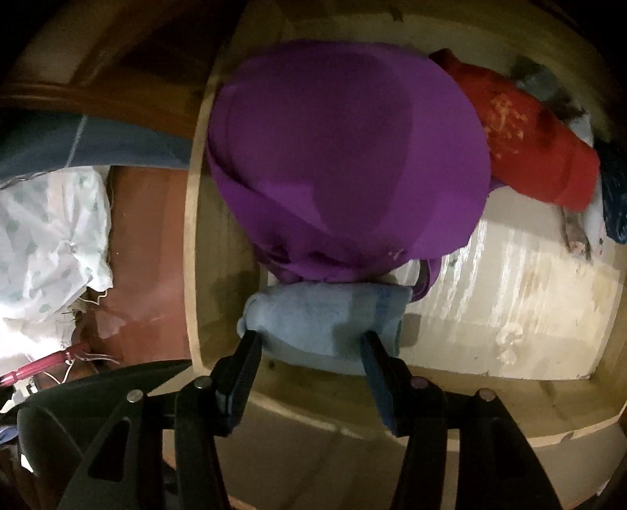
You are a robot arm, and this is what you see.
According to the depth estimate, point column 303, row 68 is 6.8 centimeters from the camera.
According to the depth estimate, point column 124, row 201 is 65.1 centimeters from the camera.
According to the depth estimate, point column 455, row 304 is 13.7 centimeters from the camera.
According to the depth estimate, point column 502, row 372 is 12.9 centimeters from the camera.
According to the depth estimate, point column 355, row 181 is 8.6 centimeters from the camera.
